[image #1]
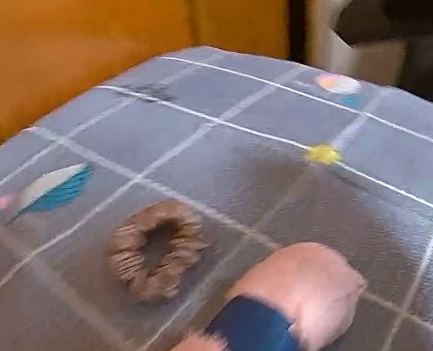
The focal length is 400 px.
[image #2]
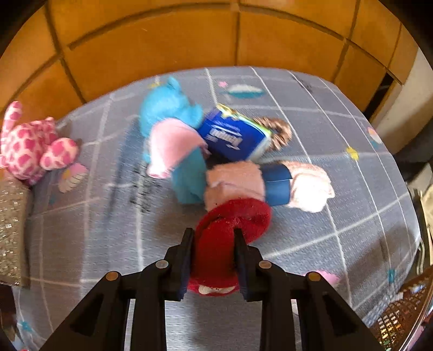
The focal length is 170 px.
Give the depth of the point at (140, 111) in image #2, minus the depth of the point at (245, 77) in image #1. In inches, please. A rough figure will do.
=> -11 inches
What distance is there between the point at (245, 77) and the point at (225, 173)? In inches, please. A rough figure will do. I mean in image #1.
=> 7 inches
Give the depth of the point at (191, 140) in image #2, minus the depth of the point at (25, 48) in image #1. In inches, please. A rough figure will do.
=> -9 inches
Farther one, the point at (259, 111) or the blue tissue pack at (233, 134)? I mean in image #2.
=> the point at (259, 111)
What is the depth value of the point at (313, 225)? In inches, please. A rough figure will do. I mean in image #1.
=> 10 inches
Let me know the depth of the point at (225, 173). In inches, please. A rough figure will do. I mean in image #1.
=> 12 inches
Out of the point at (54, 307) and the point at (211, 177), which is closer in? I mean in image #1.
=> the point at (54, 307)
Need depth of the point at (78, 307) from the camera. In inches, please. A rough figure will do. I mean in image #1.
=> 8 inches
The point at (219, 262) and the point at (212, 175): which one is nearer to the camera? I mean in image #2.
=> the point at (219, 262)
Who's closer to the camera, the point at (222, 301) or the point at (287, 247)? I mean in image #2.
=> the point at (222, 301)
